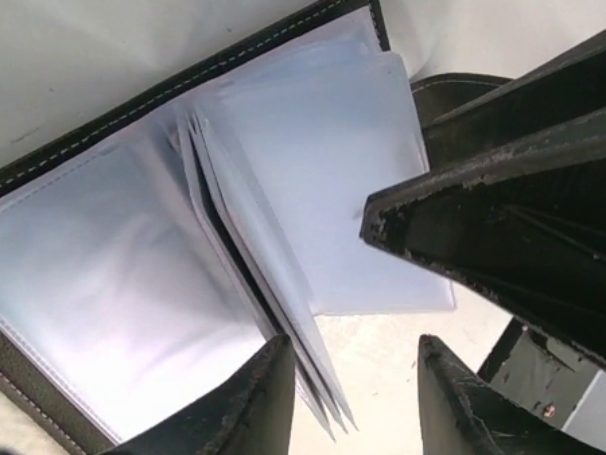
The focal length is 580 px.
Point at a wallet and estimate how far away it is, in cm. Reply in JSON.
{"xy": [152, 247], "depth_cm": 17.9}
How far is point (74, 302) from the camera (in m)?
0.170
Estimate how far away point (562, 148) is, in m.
0.112
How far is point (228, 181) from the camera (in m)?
0.177
